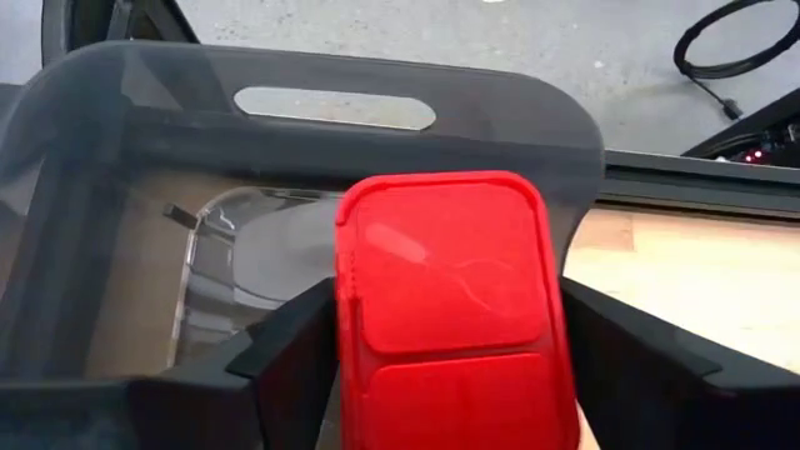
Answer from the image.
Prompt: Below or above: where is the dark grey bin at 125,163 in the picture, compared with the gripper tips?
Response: above

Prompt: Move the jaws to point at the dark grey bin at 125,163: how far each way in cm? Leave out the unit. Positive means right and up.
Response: [-11.7, 2.7]

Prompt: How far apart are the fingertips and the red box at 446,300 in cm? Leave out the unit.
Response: 2.8

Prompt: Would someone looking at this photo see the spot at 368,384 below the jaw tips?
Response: yes

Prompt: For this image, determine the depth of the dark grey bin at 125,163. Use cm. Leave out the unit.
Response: 15.4

